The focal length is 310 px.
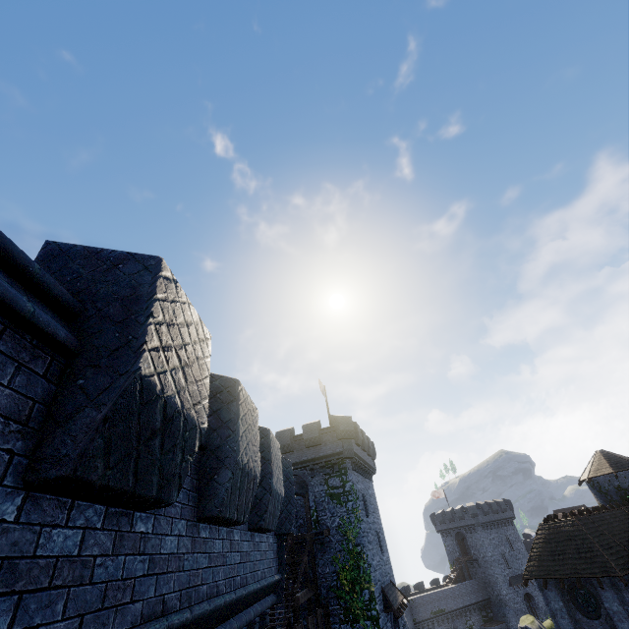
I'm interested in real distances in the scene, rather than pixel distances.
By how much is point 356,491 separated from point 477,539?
48.7 meters

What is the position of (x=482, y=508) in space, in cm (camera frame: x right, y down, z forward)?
(3059, 3543, 5741)

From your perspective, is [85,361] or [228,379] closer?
[85,361]

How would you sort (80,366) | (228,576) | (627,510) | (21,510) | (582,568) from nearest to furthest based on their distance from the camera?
(21,510) < (80,366) < (228,576) < (582,568) < (627,510)

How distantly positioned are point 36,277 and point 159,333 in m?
0.84

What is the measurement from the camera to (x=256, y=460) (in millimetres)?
5074

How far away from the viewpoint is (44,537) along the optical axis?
1830mm

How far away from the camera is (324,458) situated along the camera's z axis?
25281mm

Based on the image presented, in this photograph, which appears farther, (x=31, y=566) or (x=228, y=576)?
(x=228, y=576)

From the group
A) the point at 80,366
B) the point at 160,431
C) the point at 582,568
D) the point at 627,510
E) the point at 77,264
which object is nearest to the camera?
the point at 80,366

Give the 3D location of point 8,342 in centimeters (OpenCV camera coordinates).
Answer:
(-175, 16, 180)

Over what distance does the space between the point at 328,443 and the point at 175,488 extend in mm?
24726

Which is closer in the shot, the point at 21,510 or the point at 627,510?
the point at 21,510

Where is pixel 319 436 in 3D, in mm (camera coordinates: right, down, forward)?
(446, 10103, 25969)

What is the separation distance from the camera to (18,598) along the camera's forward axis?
1.63 m

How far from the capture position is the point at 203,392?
3279 millimetres

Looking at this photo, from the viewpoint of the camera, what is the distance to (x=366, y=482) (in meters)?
29.0

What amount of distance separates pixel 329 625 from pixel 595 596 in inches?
714

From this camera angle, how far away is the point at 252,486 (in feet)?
16.0

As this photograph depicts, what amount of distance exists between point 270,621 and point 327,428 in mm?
12288

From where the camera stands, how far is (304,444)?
26.3m

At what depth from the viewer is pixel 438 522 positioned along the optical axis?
6247cm

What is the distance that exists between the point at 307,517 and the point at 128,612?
25406 millimetres
